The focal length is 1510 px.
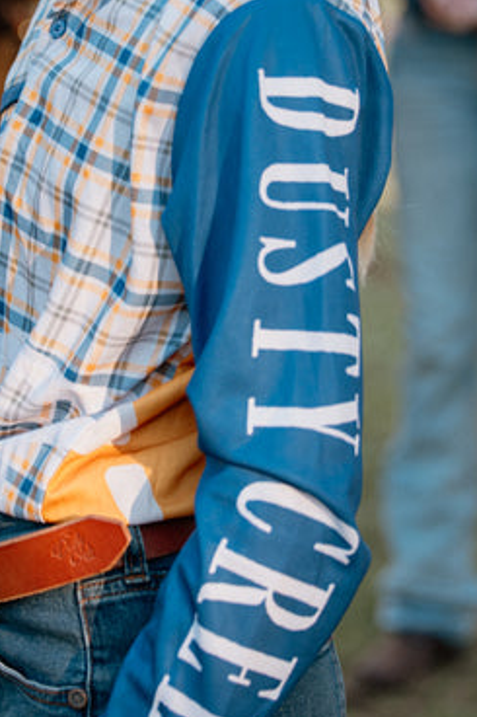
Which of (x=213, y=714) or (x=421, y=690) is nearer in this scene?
(x=213, y=714)

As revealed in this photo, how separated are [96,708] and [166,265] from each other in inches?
13.9

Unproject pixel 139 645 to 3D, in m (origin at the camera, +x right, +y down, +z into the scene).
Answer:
(-0.07, 0.20, 1.09)

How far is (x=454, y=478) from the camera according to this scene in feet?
11.5

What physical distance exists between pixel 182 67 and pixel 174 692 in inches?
17.4

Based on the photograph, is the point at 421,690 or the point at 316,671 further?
the point at 421,690

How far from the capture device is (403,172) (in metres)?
3.33

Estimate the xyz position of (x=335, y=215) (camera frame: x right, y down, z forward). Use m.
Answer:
(0.07, -0.10, 1.07)

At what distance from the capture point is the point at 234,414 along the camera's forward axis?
3.46ft

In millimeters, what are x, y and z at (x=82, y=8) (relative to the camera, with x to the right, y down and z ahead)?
(-130, -290, 1232)

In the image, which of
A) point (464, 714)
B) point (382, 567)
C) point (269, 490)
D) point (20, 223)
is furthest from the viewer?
point (382, 567)

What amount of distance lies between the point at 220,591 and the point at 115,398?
21 centimetres

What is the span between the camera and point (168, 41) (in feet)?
3.67

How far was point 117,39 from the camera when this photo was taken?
3.83 ft

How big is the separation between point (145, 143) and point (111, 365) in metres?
0.18

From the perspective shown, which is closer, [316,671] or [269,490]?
[269,490]

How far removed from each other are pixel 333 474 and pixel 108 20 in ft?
1.34

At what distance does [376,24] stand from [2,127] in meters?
0.33

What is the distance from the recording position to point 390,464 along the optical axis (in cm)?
360

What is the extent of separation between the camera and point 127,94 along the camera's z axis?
1.14 meters

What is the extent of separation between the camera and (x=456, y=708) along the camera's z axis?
3375 millimetres

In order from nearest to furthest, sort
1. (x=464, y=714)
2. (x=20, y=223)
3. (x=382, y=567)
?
(x=20, y=223) < (x=464, y=714) < (x=382, y=567)

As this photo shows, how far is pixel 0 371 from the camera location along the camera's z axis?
125 cm
